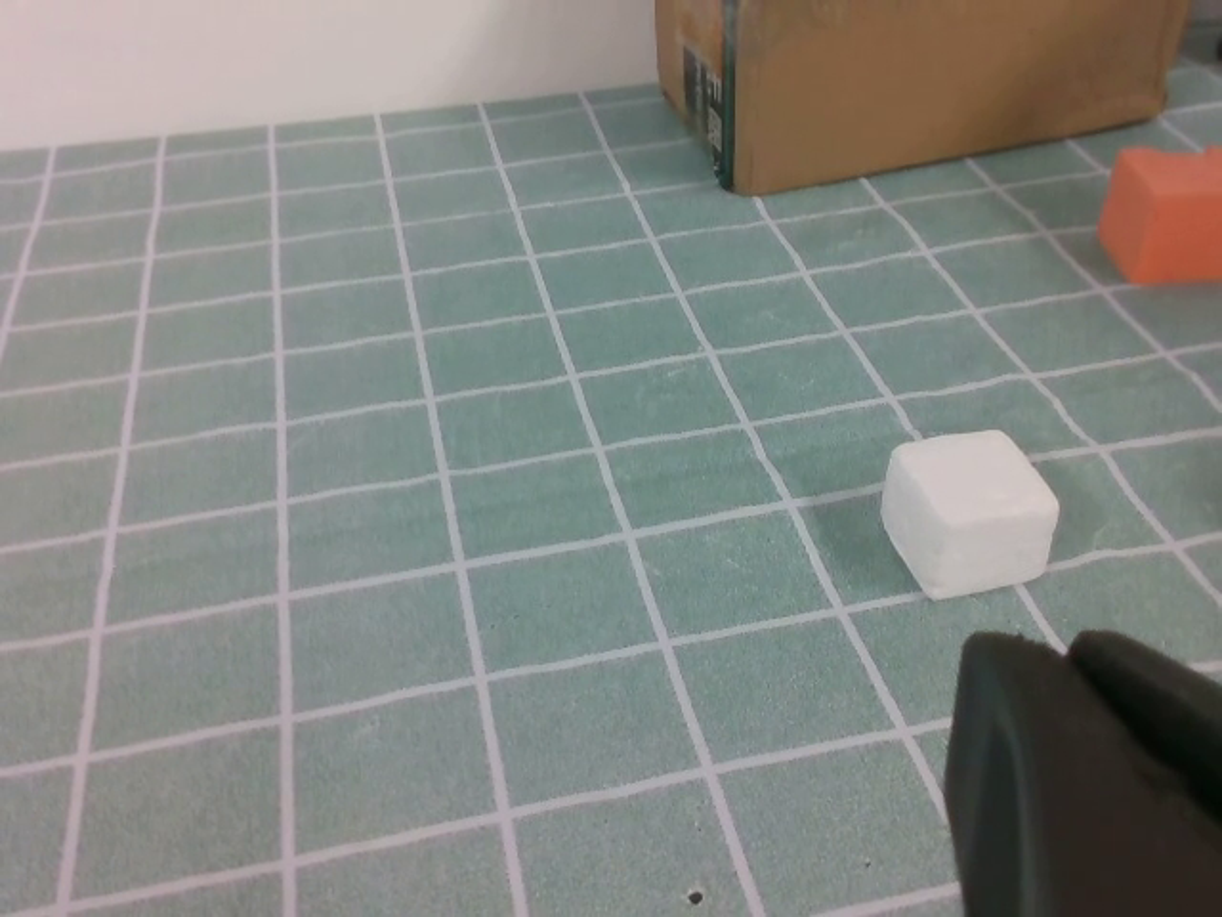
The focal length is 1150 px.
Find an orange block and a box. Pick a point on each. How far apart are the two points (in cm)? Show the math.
Orange block: pixel (1159, 228), depth ~ 41.4 cm
Box: pixel (804, 90), depth ~ 46.2 cm
Offset across the image ~ 13.4 cm
Depth offset = 46.2 - 41.4 = 4.8 cm
Total distance = sqrt(offset across the image**2 + depth offset**2) = sqrt(13.4**2 + 4.8**2) = 14.2 cm
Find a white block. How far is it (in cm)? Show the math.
Position in the image: (969, 511)
Opposite edges: (886, 529), (1055, 495)
Apparent size = sqrt((1055 - 886)**2 + (529 - 495)**2) = 172 px
Real size ~ 4.6 cm
Distance from the camera = focal length * real size / apparent size = 1150 * 4.6 / 172 = 30.8 cm
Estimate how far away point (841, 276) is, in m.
0.445
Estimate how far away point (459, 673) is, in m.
0.310
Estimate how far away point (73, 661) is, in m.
0.319
